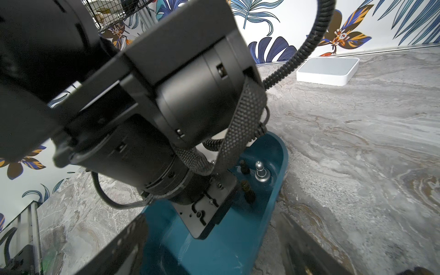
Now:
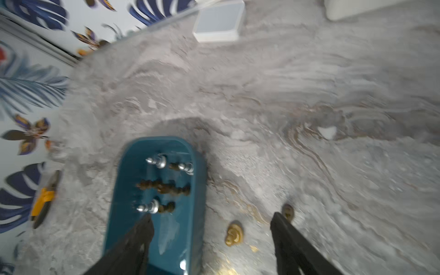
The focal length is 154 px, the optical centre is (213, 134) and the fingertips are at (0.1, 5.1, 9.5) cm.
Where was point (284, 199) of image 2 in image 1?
[401, 264]
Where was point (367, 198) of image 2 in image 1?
out of view
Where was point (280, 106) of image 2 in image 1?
[399, 152]
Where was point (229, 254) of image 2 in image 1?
out of view
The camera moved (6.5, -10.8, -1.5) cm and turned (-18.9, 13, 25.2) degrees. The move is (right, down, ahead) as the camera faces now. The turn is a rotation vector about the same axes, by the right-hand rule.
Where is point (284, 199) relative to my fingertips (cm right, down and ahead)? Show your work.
Match in image 1: (401, 264)
Lens distortion: small
Without the rotation = (401, 264) rotated by (18.9, -13, -25.2) degrees = (335, 124)
Shift in y = 124 - 199 = -75 px
Pixels from centre = 124 - 134 = -10 px
Depth = (focal length * move down - pixels from centre * move ahead) / shift = (154 * (-10.8) - (-10) * (-1.5)) / (-75) = (-1663.2 - 15) / (-75) = -1678.2 / (-75) = 22.4 cm
Right of the camera: about 10.4 cm
Down from the camera: about 8.8 cm
Offset = (right, down, depth) - fingertips = (10.4, 8.8, 22.4) - (0.1, 5.1, 9.5) = (10.3, 3.7, 12.9) cm
Between the fingers? no
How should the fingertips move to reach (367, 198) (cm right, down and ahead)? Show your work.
Match in image 1: out of view, so can't triangulate
Depth: about 18.9 cm
Right of the camera: about 19.1 cm
Down from the camera: about 7.4 cm
Offset = (right, down, depth) - fingertips = (19.1, 7.4, 18.9) - (0.1, 5.1, 9.5) = (19.0, 2.3, 9.4) cm
Between the fingers? no
